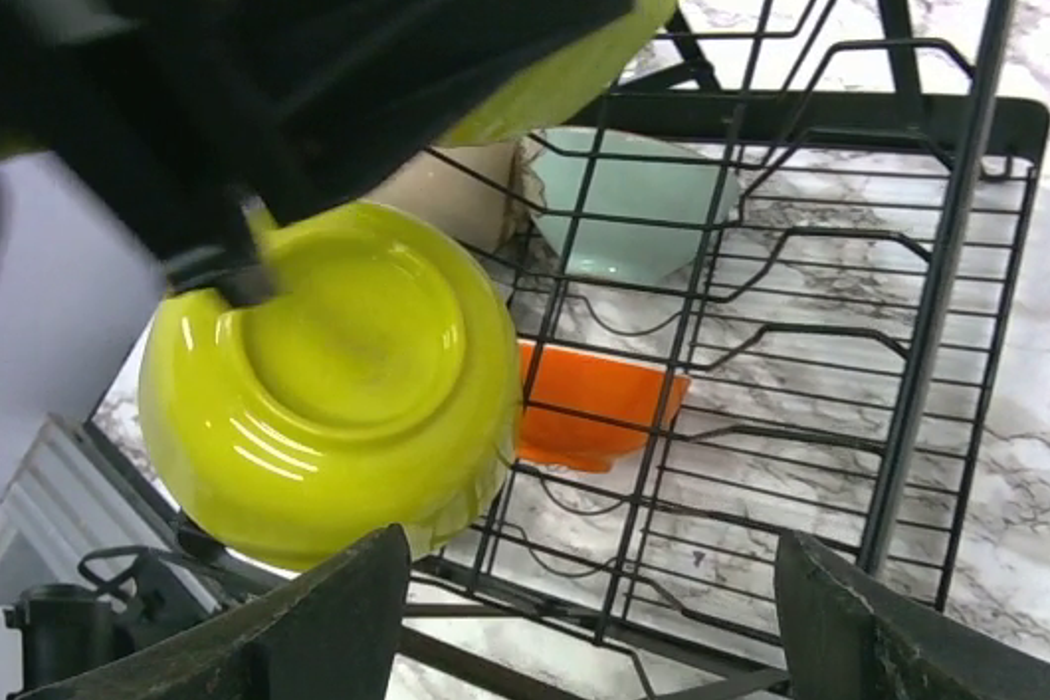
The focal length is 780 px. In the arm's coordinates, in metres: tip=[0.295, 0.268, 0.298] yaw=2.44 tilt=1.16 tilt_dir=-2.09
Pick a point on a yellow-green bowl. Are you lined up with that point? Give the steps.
Yellow-green bowl: pixel (317, 417)
Spot straight below the gripper: (819, 610)
Error right in the image ≈ -0.076 m
Error up in the image ≈ 0.038 m
Image right, in the arm's axes = (cos(yaw), sin(yaw)) = (cos(2.44), sin(2.44)) = (-0.764, 0.645)
Image up, in the arm's axes = (-sin(yaw), cos(yaw)) = (-0.645, -0.764)
Move = error right × image right + error up × image up = -0.076 × (-0.764, 0.645) + 0.038 × (-0.645, -0.764) = (0.034, -0.078) m
Goal = tip + move = (0.295, 0.268) + (0.034, -0.078) = (0.329, 0.190) m
Length of the move = √(0.034² + (-0.078)²) = 0.085 m
Lined up (within 0.02 m)? 0.085 ≥ 0.02, so no
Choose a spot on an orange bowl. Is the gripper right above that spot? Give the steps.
Orange bowl: pixel (603, 387)
Spot straight below the gripper: (819, 610)
Error right in the image ≈ -0.073 m
Error up in the image ≈ 0.098 m
Image right, in the arm's axes = (cos(yaw), sin(yaw)) = (cos(2.44), sin(2.44)) = (-0.764, 0.645)
Image up, in the arm's axes = (-sin(yaw), cos(yaw)) = (-0.645, -0.764)
Move = error right × image right + error up × image up = -0.073 × (-0.764, 0.645) + 0.098 × (-0.645, -0.764) = (-0.007, -0.122) m
Goal = tip + move = (0.295, 0.268) + (-0.007, -0.122) = (0.288, 0.146) m
Length of the move = √((-0.007)² + (-0.122)²) = 0.122 m
Lined up (within 0.02 m)? 0.122 ≥ 0.02, so no
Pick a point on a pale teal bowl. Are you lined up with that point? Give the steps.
Pale teal bowl: pixel (652, 189)
Spot straight below the gripper: (819, 610)
Error right in the image ≈ -0.046 m
Error up in the image ≈ 0.190 m
Image right, in the arm's axes = (cos(yaw), sin(yaw)) = (cos(2.44), sin(2.44)) = (-0.764, 0.645)
Image up, in the arm's axes = (-sin(yaw), cos(yaw)) = (-0.645, -0.764)
Move = error right × image right + error up × image up = -0.046 × (-0.764, 0.645) + 0.190 × (-0.645, -0.764) = (-0.087, -0.175) m
Goal = tip + move = (0.295, 0.268) + (-0.087, -0.175) = (0.208, 0.093) m
Length of the move = √((-0.087)² + (-0.175)²) = 0.195 m
Lined up (within 0.02 m)? 0.195 ≥ 0.02, so no
